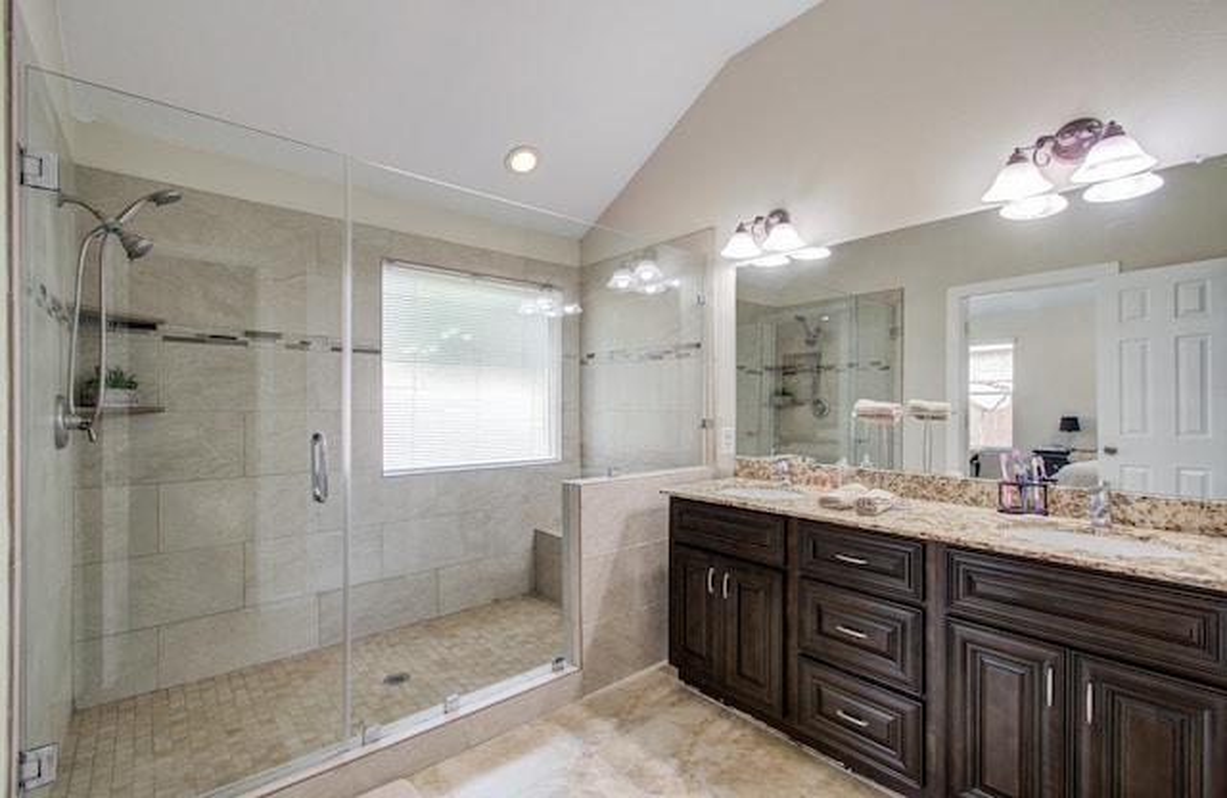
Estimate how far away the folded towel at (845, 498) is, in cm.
198.9
